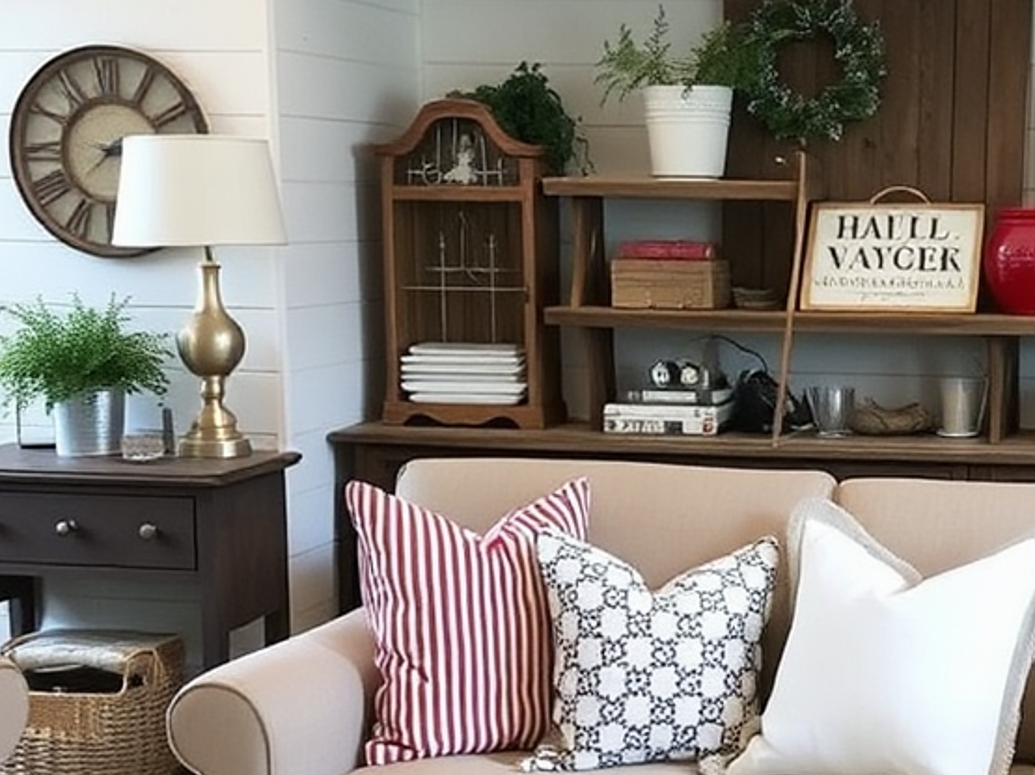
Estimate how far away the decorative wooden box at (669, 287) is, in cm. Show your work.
Opposite edges: (610, 283), (729, 287)
Physical size ≈ 27.2 cm
Size in the image = √((729 − 610)² + (287 − 283)²) = 119 px
Focal length ≈ 2190 px
Depth = focal length × physical size ÷ size in the image = 2190 × 27.2 ÷ 119 = 500.6 cm
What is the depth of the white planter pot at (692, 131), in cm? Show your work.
Opposite edges: (686, 84), (686, 181)
Physical size ≈ 21.9 cm
Size in the image = 181 − 84 = 97 px
Depth = focal length × physical size ÷ size in the image = 2190 × 21.9 ÷ 97 = 494.4 cm
